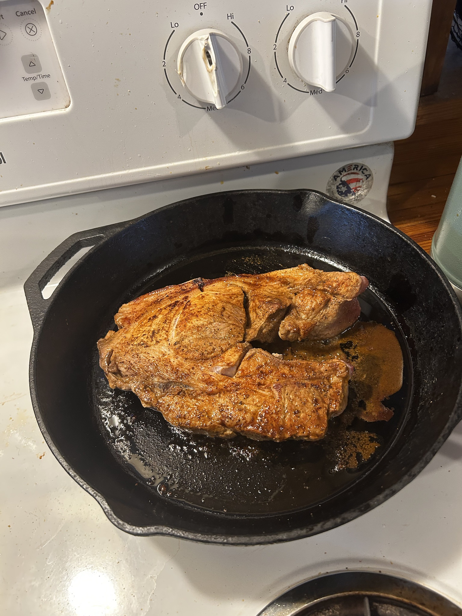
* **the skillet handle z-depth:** 416 millimeters
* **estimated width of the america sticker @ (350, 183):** 44 millimeters
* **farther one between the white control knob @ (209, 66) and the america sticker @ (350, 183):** the america sticker
